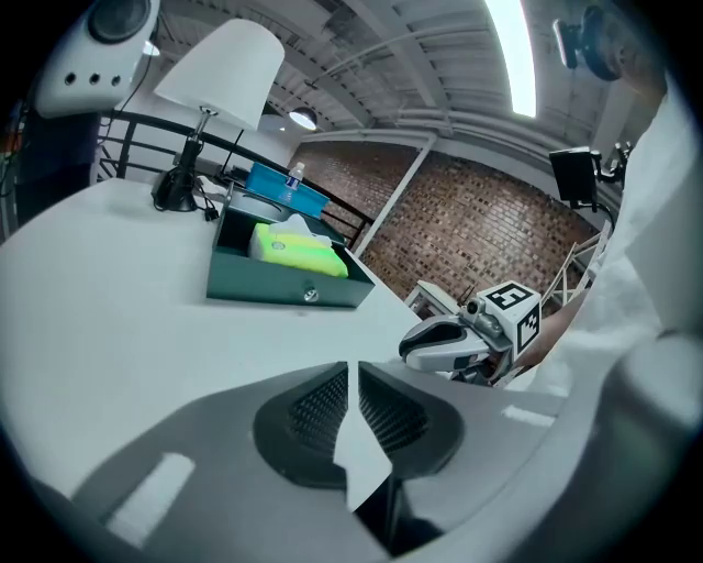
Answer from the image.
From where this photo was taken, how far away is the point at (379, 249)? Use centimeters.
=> 240.8
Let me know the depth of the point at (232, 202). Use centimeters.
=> 20.5
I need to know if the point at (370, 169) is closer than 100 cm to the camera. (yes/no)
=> no
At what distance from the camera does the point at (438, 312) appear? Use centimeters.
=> 115.7
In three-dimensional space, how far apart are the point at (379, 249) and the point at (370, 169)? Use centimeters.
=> 156.9
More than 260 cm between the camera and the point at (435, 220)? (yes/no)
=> no
